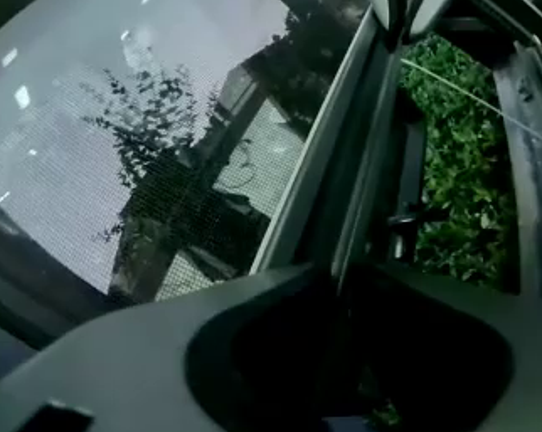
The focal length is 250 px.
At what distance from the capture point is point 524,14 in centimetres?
21.9

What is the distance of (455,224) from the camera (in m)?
0.515

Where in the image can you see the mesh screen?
(116, 125)

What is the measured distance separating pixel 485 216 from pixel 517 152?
21.1 centimetres

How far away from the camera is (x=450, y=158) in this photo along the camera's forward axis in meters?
0.557

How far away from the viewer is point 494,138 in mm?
439

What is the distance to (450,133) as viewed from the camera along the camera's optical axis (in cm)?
57.0

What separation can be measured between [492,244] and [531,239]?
0.197 metres

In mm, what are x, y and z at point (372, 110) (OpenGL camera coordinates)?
(57, 59, -127)

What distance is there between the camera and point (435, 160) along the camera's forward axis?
60.1 centimetres

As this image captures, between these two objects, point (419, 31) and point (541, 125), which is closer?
point (419, 31)

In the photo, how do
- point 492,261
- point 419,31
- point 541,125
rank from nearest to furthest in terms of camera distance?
point 419,31, point 541,125, point 492,261

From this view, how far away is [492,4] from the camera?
232mm

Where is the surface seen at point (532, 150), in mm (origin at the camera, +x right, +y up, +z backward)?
(386, 70, -245)

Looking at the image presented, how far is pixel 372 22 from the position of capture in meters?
0.154

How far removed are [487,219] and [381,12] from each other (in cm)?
51.4

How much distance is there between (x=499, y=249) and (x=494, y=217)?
0.238 feet
